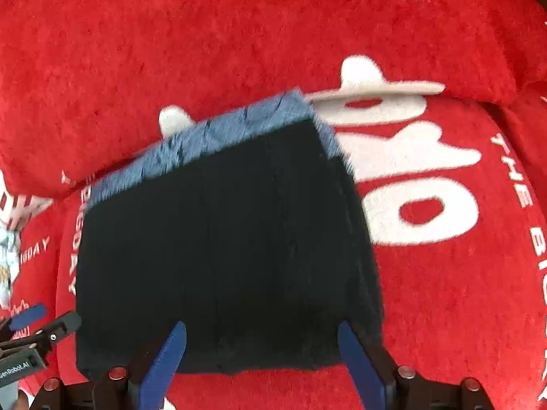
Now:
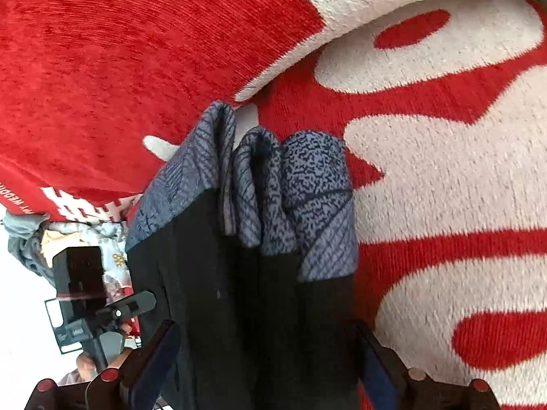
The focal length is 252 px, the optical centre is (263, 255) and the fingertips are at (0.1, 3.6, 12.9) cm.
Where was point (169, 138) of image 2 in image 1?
[196, 114]
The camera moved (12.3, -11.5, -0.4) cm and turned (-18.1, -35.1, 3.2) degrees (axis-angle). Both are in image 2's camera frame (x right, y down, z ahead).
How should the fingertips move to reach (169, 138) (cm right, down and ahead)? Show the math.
Same point in image 1: (196, 114)
Lens distortion: large, but it has little effect on this depth
Corrected for the turn = (196, 114) rotated by (18.1, 35.1, -3.2) degrees = (347, -23)
Disparity in x = 347 - 169 = 178 px
Pixels from centre = 347 - 263 = 84 px
Depth = (focal length * move right - pixels from centre * move ahead) / disparity = (252 * 12.3 - 84 * (-0.4)) / 178 = (3099.6 - (-33.6)) / 178 = 3133.2 / 178 = 17.6 cm
Right of the camera ~ -7.5 cm
Down from the camera ~ -9.4 cm
From the fingertips = (right, down, depth) - fingertips = (-7.5, -9.4, 17.6) - (0.1, 3.6, 12.9) = (-7.6, -13.0, 4.7) cm
Between the fingers? no
